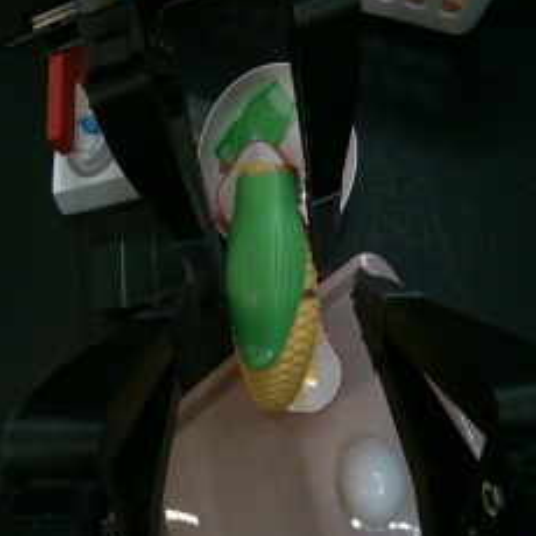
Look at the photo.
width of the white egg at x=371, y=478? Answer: 3.6 centimeters
